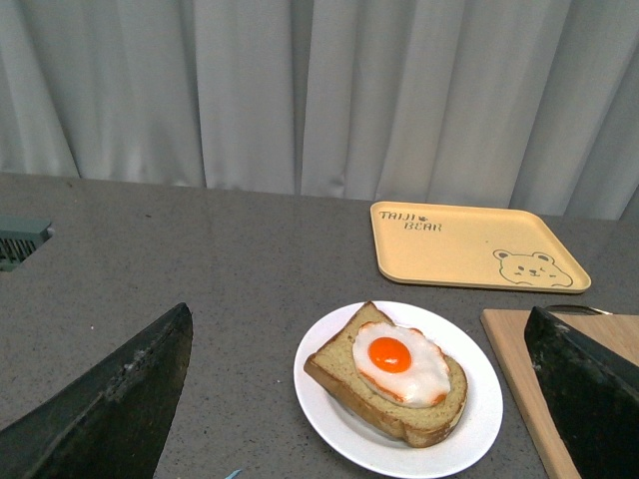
Q: The gripper must shift which way to line up with the plate at 380,453, left or right?
A) right B) left
A: A
Q: How much farther forward along the tool axis is the plate at 380,453 than the fingertips?
A) 42.2 centimetres B) 11.7 centimetres C) 22.2 centimetres
A: B
Q: Report the plate at 380,453's offset above or below the gripper's aim line in the gripper frame.
A) 24.3 centimetres down B) 24.3 centimetres up
A: A
